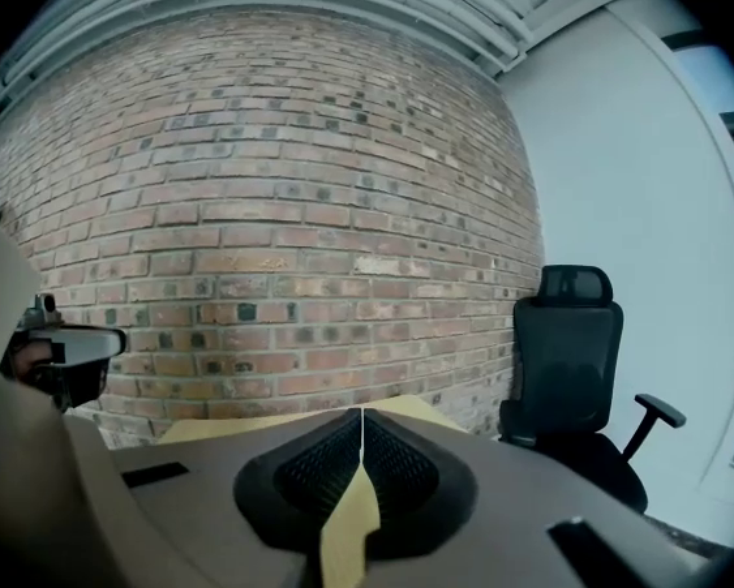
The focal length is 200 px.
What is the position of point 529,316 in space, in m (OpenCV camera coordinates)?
(0.692, 0.082, 0.693)

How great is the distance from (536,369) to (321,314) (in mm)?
858

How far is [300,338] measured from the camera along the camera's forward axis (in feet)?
1.43

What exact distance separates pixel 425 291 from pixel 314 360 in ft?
1.18

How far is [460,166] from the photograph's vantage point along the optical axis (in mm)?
642

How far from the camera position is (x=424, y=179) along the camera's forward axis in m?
0.57

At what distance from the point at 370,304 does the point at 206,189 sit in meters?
0.50

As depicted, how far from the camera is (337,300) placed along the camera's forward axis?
18.50 inches

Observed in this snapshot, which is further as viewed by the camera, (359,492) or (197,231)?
(197,231)

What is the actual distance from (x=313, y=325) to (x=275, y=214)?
276 millimetres

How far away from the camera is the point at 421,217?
1.853 ft

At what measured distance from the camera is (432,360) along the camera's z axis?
56.9 cm

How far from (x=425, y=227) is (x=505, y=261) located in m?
0.42

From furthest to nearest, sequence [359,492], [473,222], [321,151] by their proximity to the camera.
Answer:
[473,222]
[321,151]
[359,492]

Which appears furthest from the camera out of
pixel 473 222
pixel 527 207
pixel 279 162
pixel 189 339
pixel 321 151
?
pixel 527 207

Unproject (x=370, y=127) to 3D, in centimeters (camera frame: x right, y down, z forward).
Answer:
(1.3, -51.7, 51.4)

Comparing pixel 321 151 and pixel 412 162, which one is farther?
pixel 412 162

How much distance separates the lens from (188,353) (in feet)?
1.12

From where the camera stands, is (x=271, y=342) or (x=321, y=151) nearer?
(x=271, y=342)

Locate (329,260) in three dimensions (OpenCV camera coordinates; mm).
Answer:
(-90, -82, 465)

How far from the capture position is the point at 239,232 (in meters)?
0.39

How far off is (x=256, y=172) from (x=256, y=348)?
42.0cm

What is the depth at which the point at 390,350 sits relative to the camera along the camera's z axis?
20.38 inches
